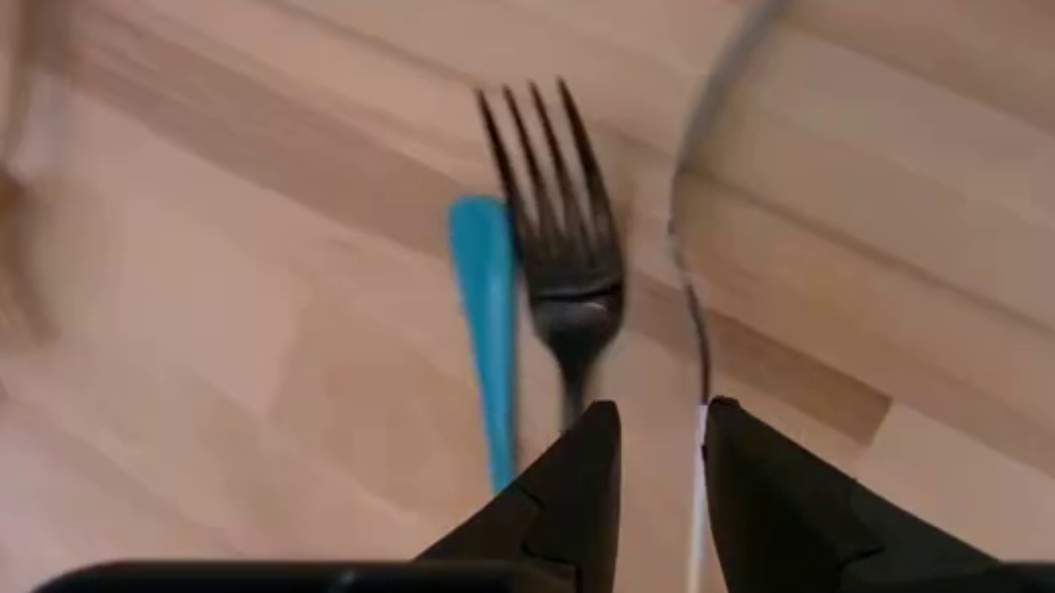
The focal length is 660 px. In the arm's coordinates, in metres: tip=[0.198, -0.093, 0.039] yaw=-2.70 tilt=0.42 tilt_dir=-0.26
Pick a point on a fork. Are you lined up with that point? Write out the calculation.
Fork: pixel (563, 226)
Where the gripper would land: (715, 376)
Gap right in the image ≈ -0.037 m
Gap up in the image ≈ 0.034 m
Image right, in the arm's axes = (cos(yaw), sin(yaw)) = (cos(-2.70), sin(-2.70)) = (-0.904, -0.427)
Image up, in the arm's axes = (-sin(yaw), cos(yaw)) = (0.427, -0.904)
Move = gap right × image right + gap up × image up = -0.037 × (-0.904, -0.427) + 0.034 × (0.427, -0.904) = (0.048, -0.015) m
Target = tip + move = (0.198, -0.093) + (0.048, -0.015) = (0.246, -0.108) m
Length of the move = √(0.048² + (-0.015)²) = 0.050 m
Lined up (within 0.02 m)? 0.050 ≥ 0.02, so no
